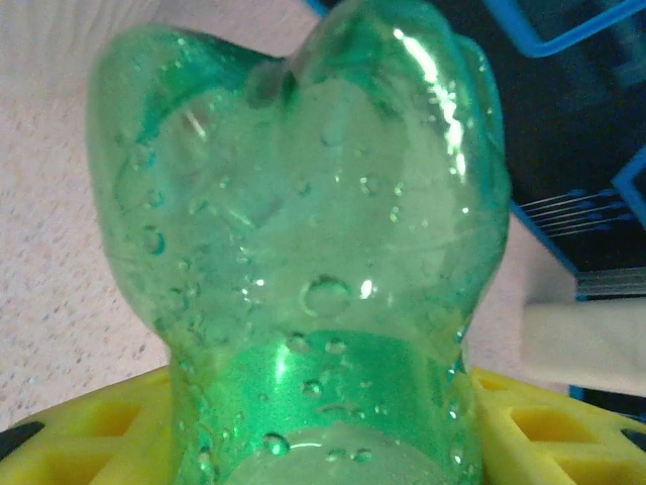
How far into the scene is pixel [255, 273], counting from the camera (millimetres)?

Close to 65mm.

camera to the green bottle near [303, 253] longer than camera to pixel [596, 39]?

no

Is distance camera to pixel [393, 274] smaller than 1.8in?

no

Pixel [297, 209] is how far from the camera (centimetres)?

Close to 6.8cm.

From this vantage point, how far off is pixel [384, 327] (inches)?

Close to 2.6in.

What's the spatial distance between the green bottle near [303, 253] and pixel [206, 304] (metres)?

About 0.018m.

